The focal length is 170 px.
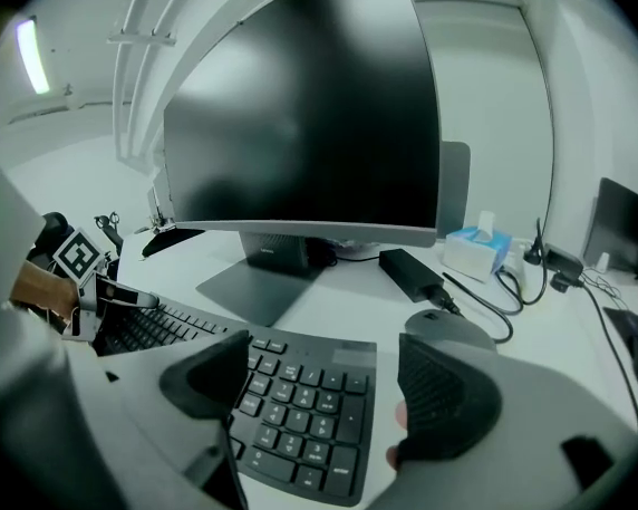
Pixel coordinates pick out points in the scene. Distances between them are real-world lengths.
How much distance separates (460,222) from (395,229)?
1.168 ft

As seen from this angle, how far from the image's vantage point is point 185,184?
278 millimetres

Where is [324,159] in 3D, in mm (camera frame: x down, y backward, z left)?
(-85, -137, -4)

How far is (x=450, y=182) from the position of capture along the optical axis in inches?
12.25

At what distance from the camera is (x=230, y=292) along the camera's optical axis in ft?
0.91

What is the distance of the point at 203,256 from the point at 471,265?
2.240ft

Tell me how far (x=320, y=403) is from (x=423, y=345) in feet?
0.33

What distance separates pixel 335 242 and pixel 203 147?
0.29 metres

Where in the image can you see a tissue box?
[479, 248]

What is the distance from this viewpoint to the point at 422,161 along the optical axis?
4.04 inches

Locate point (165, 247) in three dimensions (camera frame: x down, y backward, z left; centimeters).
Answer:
(-3.4, -65.3, 74.5)

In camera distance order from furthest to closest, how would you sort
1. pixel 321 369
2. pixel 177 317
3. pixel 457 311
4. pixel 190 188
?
1. pixel 190 188
2. pixel 177 317
3. pixel 457 311
4. pixel 321 369

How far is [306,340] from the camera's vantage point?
163mm

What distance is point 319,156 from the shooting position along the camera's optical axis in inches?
5.45

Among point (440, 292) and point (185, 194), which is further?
point (185, 194)

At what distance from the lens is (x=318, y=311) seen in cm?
23.2

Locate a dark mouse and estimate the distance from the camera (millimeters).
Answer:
(452, 327), 157 millimeters

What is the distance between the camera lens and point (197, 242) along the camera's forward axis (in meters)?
0.65

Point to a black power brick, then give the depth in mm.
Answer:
(412, 270), 249 mm

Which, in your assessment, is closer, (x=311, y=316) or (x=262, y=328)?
(x=262, y=328)
